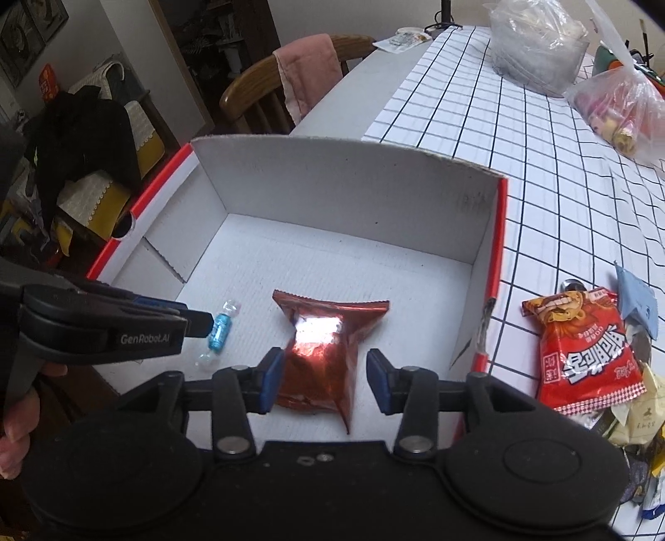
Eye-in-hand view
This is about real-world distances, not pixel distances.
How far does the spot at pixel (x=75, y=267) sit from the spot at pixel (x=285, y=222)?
182.6 centimeters

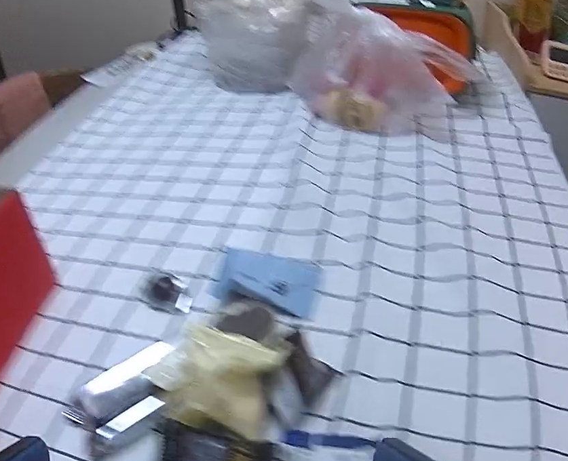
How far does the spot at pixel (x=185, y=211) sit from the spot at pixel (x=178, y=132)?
20.2 centimeters

